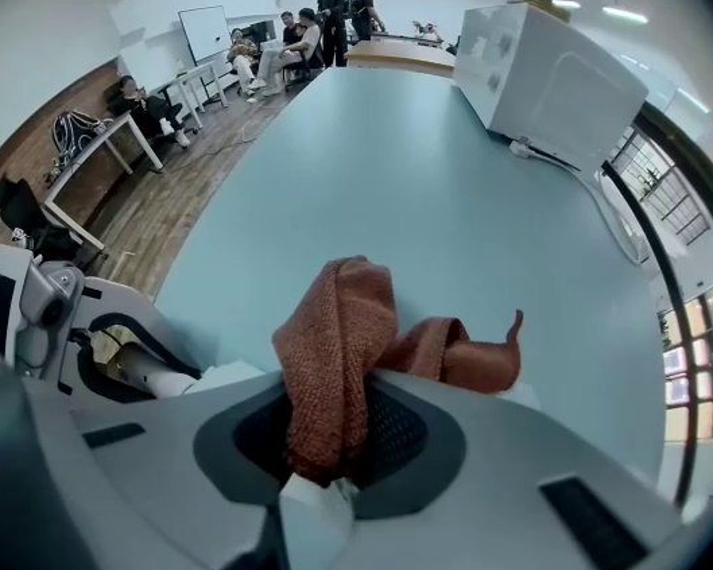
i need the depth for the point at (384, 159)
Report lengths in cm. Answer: Roughly 26.2 centimeters.
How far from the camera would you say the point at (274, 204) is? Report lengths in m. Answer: Roughly 0.223 meters.
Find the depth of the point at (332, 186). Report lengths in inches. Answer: Roughly 9.3 inches.
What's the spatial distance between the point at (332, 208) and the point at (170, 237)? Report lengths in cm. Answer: Roughly 174.3 centimeters.
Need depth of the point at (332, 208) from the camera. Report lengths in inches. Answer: Roughly 8.7 inches.
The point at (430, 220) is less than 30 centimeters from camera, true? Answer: Yes.
